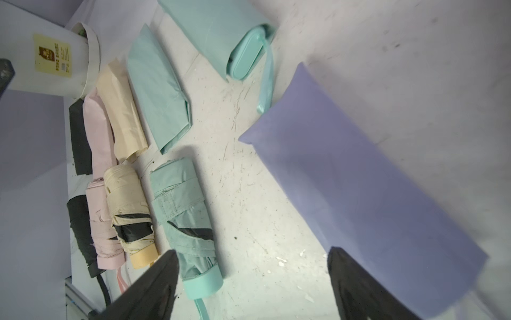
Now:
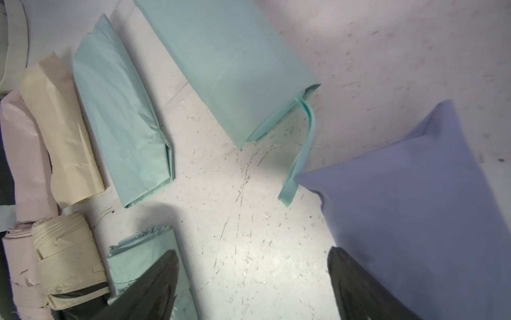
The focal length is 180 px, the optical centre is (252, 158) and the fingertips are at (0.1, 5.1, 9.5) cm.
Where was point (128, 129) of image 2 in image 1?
[161, 94]
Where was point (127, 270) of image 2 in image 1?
[161, 181]
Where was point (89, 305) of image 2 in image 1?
[138, 225]
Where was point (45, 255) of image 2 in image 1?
[111, 189]
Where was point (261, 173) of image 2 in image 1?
[247, 104]
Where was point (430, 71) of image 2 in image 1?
out of view
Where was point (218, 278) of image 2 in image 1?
[223, 190]
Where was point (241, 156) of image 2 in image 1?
[233, 96]
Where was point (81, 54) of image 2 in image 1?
[132, 52]
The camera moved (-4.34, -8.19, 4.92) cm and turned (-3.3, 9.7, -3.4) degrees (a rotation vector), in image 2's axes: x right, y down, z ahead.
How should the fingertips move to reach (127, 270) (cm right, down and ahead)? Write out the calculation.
In image 1: (161, 181)
Lens distortion: small
Corrected for the turn = (161, 181) rotated by (3.3, -9.7, 3.4) degrees = (118, 166)
Disparity in y = 166 − 270 = -104 px
Pixels from centre = 166 − 158 = 8 px
Depth = (focal length × move down − pixels from centre × move ahead) / disparity = (180 × (-8.19) − 8 × 4.92) / (-104) = (-1474.2 − 39.36) / (-104) = -1513.56 / (-104) = 14.6 cm
Right of the camera ≈ -10.2 cm
Down from the camera ≈ 8.5 cm
From the fingertips = (right, down, depth) − fingertips = (-10.2, 8.5, 14.6) − (0.1, 5.1, 9.5) = (-10.3, 3.4, 5.1) cm
Is that point where the fingertips would close? no
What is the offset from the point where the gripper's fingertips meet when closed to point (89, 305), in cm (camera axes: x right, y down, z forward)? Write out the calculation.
In image 1: (138, 225)
Lens distortion: small
Corrected for the turn = (138, 225) rotated by (3.3, -9.7, 3.4) degrees = (89, 213)
Disparity in y = 213 − 305 = -92 px
Pixels from centre = 213 − 158 = 55 px
Depth = (focal length × move down − pixels from centre × move ahead) / disparity = (180 × (-8.19) − 55 × 4.92) / (-92) = (-1474.2 − 270.6) / (-92) = -1744.8 / (-92) = 19.0 cm
Right of the camera ≈ -17.3 cm
Down from the camera ≈ 14.6 cm
From the fingertips = (right, down, depth) − fingertips = (-17.3, 14.6, 19.0) − (0.1, 5.1, 9.5) = (-17.4, 9.5, 9.5) cm
Is that point where the fingertips would close? no
